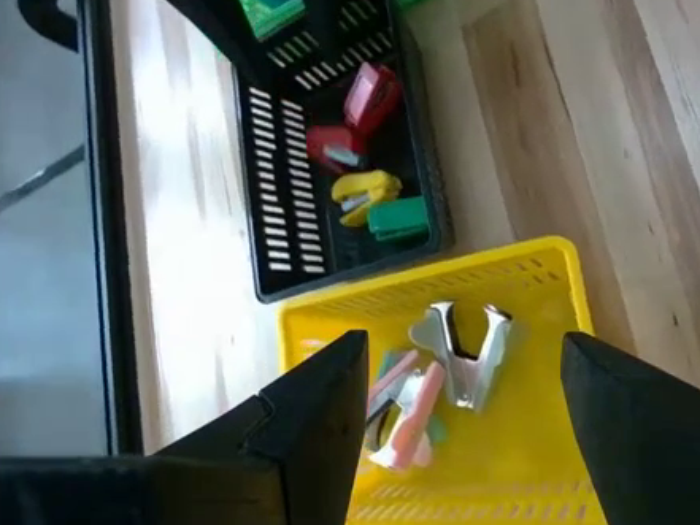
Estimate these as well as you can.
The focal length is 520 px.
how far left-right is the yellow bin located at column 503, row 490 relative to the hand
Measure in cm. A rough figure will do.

3 centimetres right

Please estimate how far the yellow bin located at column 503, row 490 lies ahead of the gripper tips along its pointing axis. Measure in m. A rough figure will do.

0.10 metres

